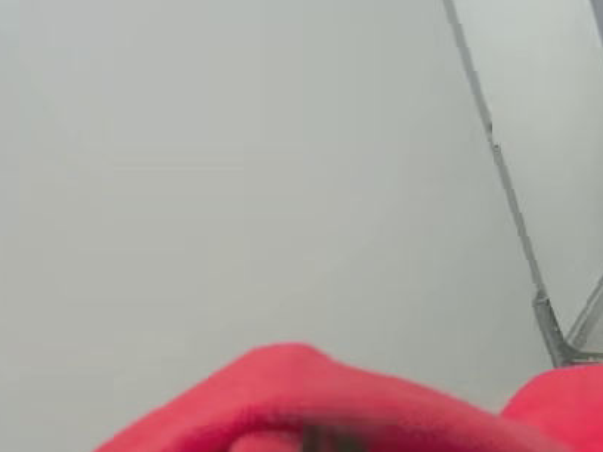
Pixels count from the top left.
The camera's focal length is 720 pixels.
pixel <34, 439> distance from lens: 56.7 centimeters.
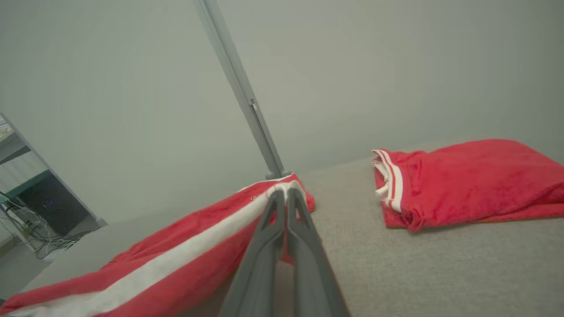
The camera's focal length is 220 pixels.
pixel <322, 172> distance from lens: 41.9 centimeters.
